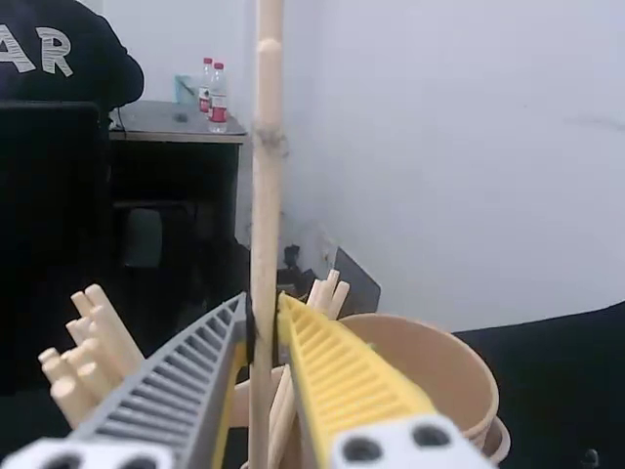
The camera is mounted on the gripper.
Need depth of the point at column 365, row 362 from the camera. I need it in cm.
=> approx. 9.4 cm
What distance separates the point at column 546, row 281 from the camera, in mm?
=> approx. 766 mm
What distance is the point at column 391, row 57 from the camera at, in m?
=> approx. 1.136 m
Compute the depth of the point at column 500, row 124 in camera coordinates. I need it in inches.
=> approx. 32.8 in
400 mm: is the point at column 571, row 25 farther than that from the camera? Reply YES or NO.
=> YES
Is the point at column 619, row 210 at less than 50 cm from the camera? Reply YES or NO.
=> NO
